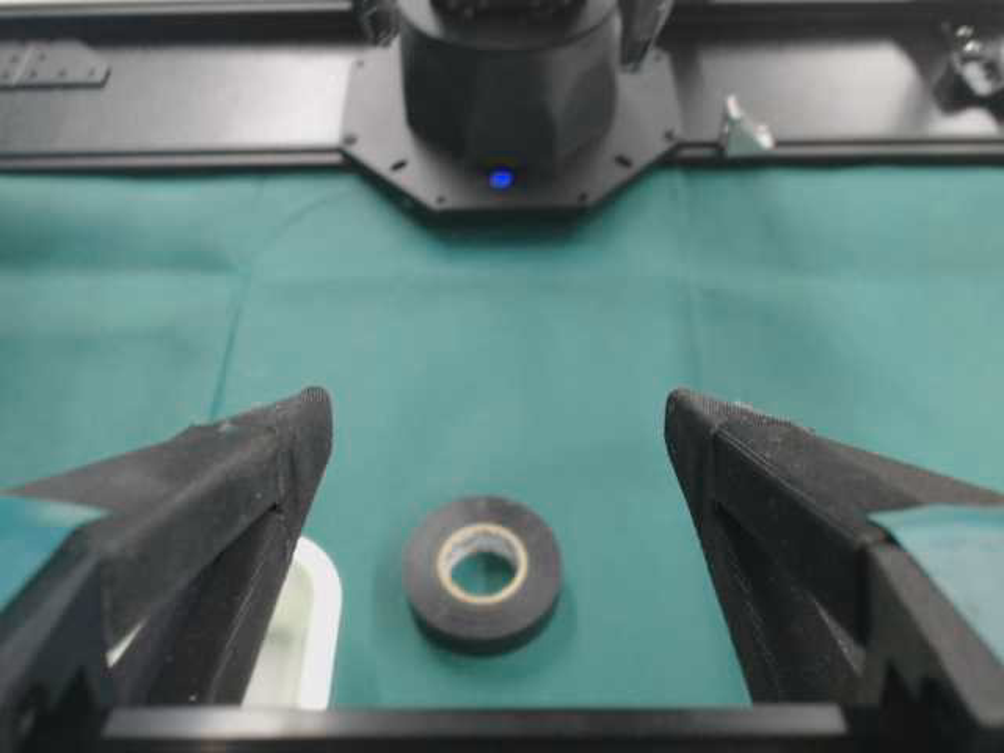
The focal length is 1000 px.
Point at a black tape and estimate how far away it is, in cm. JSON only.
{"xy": [461, 620], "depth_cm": 40.4}
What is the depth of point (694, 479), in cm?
15.1
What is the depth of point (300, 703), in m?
0.36
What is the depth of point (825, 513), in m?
0.10
